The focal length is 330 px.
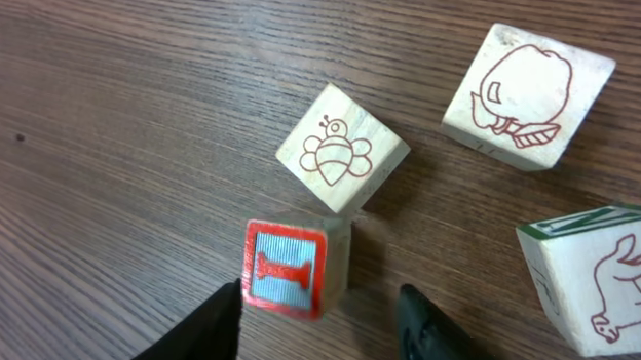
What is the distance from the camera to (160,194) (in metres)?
0.166

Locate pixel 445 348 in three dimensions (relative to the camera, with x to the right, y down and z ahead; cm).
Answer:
(2.3, 3.1, 6.1)

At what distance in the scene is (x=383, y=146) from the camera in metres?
0.098

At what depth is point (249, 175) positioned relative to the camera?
0.487 ft

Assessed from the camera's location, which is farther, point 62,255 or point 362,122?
point 62,255

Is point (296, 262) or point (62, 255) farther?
point (62, 255)

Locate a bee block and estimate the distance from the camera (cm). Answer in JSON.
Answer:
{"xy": [341, 148], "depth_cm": 10.2}

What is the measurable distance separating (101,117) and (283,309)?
0.493 feet

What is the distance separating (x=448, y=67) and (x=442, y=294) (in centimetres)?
8.3

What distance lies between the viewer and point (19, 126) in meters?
0.206

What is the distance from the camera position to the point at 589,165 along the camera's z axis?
0.105 metres

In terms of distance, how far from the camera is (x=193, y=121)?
159mm

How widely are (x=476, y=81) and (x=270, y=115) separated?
3.32 inches

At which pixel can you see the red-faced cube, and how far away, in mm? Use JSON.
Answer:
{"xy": [287, 270], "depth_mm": 109}

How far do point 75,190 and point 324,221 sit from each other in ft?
0.512

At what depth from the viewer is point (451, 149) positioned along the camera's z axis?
119 mm

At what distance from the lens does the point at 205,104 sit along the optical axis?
0.513 feet

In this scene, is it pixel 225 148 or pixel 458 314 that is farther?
pixel 225 148

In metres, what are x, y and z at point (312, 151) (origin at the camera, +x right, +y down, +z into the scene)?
(-0.002, -0.009, 0.105)
